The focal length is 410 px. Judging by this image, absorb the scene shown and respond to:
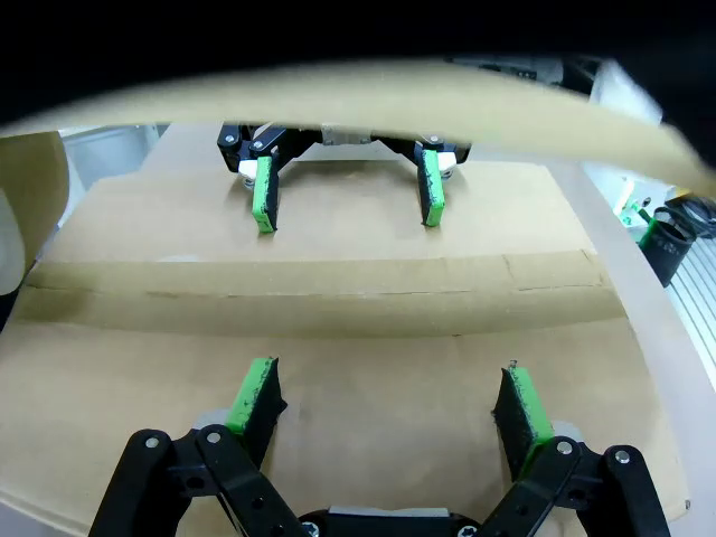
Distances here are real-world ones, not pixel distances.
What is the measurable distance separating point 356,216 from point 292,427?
128 millimetres

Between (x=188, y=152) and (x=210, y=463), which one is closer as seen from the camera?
(x=210, y=463)

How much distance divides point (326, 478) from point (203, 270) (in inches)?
4.96

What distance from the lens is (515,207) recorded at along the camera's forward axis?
0.234 meters

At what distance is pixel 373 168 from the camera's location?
26.5 centimetres

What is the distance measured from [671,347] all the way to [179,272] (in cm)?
38.5

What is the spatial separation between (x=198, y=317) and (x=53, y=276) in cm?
11.6

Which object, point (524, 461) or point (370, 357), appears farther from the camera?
point (370, 357)

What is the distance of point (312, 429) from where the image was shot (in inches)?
5.70

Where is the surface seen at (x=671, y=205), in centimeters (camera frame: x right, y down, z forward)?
(59.5, -13.1, 59.9)

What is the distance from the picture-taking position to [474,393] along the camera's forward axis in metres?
0.154

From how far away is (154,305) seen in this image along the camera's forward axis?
186 mm

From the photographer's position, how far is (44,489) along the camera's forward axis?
0.111 meters

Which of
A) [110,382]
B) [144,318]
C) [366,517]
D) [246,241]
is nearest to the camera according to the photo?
[366,517]

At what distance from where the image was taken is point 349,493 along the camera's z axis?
125 mm

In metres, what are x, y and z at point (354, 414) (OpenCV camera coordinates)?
(-0.002, 0.054, 0.149)

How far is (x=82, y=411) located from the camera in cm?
13.9

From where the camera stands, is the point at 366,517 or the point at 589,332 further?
the point at 589,332

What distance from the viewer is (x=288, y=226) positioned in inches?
8.94

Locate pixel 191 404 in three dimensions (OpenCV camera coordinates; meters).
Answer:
(-0.066, 0.052, 0.146)

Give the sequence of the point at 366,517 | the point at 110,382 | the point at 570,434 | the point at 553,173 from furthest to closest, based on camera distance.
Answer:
the point at 553,173 → the point at 110,382 → the point at 570,434 → the point at 366,517

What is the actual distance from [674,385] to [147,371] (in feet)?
1.200

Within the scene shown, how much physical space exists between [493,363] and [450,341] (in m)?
0.021
